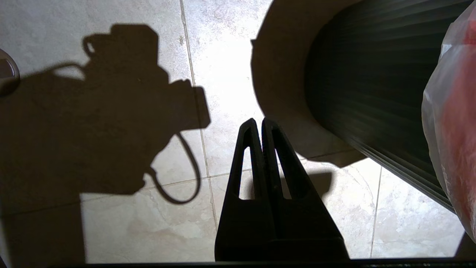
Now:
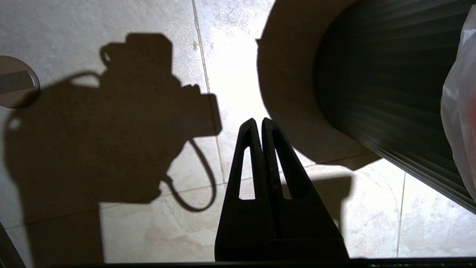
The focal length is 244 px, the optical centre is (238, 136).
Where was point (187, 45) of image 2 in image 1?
[174, 39]
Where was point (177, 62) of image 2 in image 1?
[164, 56]
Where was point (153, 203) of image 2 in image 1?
[136, 196]
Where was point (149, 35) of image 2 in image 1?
[135, 26]
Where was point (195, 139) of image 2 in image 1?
[181, 133]
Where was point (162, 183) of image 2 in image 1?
[146, 176]
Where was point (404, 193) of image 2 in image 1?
[380, 189]
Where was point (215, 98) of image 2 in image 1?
[203, 91]
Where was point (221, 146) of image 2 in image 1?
[206, 141]
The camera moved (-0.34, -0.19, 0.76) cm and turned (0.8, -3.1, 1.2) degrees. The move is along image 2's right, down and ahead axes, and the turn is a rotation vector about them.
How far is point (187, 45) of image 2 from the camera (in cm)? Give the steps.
In image 1: (174, 39)
Lens distortion: small
Without the rotation = (174, 39) rotated by (-0.8, 3.1, -1.2) degrees = (186, 45)
Parallax in x = 186 − 187 = -1 px, too small to triangulate
Estimated depth ≈ 31.5 cm
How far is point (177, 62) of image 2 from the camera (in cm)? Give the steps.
In image 1: (164, 56)
Lens distortion: small
Without the rotation = (164, 56) rotated by (-0.8, 3.1, -1.2) degrees = (177, 62)
Parallax in x = 177 − 177 = 0 px, too small to triangulate
Estimated depth ≈ 31.8 cm
